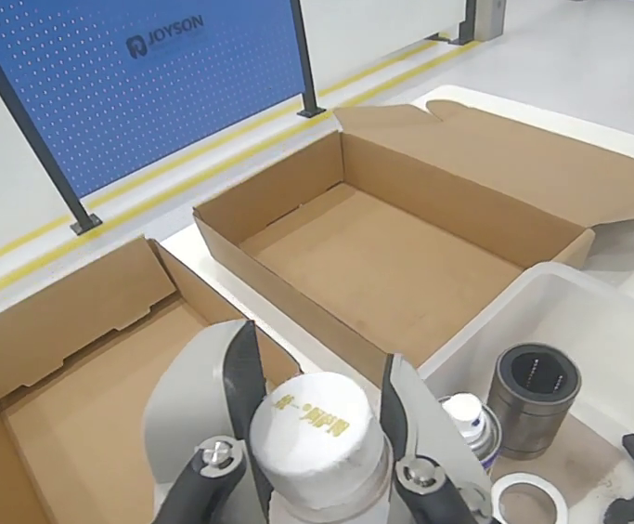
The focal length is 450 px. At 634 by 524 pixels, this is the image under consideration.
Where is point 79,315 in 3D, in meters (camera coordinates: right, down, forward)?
(-0.225, 0.049, 0.416)

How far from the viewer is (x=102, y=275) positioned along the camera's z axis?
1.400 feet

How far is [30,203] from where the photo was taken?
6.984ft

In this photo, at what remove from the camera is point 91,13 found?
2.04 m

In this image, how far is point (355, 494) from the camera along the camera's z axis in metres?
0.11

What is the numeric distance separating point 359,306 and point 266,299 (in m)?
0.10

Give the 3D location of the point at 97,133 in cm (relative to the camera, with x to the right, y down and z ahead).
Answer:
(-103.3, -59.8, 223.0)

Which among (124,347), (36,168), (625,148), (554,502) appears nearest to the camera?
(554,502)

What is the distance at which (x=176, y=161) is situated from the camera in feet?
8.56

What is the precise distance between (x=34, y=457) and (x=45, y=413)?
4.3cm

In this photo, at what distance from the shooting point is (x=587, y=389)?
323 millimetres

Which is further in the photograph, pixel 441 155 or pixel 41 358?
pixel 441 155

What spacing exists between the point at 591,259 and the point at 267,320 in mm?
327

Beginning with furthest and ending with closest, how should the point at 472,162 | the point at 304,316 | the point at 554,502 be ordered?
the point at 472,162
the point at 304,316
the point at 554,502

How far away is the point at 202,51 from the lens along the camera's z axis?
7.877 ft

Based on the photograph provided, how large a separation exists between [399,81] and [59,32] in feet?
6.10

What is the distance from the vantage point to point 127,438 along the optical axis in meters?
0.35

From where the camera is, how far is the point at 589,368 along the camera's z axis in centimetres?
31.4

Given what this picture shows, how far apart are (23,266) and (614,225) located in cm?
228.6

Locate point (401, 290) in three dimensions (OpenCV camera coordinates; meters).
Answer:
(0.084, 0.028, 0.442)

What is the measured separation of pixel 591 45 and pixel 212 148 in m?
2.46

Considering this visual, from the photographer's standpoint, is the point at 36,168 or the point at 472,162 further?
the point at 36,168

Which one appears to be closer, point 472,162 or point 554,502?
point 554,502
